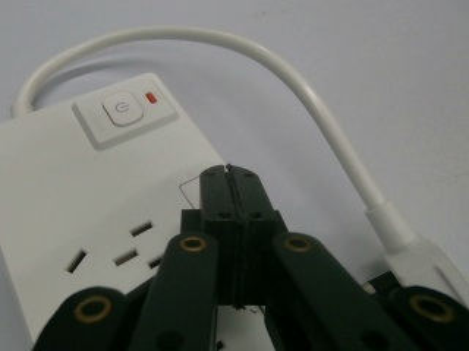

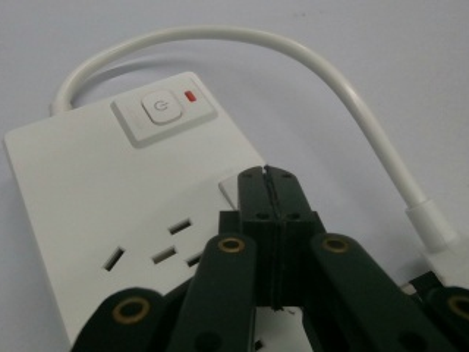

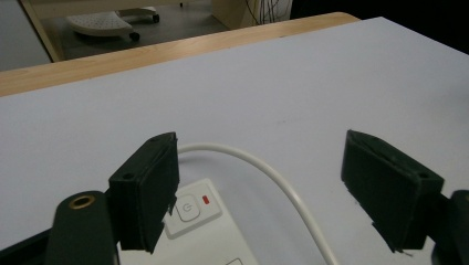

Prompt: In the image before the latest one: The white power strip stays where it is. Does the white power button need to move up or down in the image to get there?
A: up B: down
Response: B: down

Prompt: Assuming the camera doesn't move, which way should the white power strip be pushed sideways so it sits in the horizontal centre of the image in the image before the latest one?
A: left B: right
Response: B: right

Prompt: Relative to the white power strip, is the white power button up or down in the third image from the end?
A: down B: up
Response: B: up

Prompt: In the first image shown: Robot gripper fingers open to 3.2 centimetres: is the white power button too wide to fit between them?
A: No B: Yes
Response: A: No

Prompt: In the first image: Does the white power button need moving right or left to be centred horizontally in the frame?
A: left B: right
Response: B: right

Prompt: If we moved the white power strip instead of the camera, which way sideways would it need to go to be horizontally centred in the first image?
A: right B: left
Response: A: right

